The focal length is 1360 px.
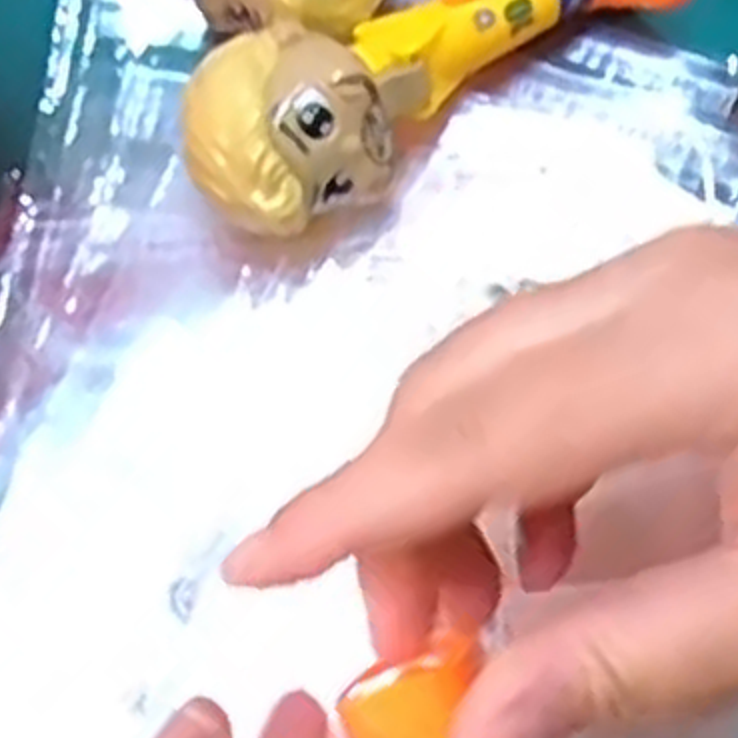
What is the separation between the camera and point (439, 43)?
1.014ft

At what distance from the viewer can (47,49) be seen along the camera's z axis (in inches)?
13.50

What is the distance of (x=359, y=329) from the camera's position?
302mm

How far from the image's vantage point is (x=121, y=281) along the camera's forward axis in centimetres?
31.9

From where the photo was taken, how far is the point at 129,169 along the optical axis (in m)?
0.332

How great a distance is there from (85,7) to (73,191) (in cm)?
5.0

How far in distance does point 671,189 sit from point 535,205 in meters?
0.032

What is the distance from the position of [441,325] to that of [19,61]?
0.130 m

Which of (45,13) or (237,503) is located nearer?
(237,503)

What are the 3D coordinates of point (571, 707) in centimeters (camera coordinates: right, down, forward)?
(3.0, 5.1, 20.4)

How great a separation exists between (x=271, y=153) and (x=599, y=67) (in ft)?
0.311

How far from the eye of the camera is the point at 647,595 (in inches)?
8.08

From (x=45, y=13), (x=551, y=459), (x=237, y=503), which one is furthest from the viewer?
(x=45, y=13)

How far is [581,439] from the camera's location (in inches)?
7.56

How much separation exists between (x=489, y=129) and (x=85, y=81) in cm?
10.1

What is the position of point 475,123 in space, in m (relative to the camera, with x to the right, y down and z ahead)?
(0.025, -0.058, 0.326)

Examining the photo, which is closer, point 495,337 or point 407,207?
point 495,337

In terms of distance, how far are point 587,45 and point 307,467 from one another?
0.421ft

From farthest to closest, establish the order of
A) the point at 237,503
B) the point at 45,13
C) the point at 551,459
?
the point at 45,13, the point at 237,503, the point at 551,459

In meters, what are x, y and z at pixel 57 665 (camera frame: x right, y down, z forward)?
(-0.065, 0.062, 0.284)

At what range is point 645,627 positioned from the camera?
8.04 inches

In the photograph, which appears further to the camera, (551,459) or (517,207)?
(517,207)

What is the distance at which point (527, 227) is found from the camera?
313 millimetres
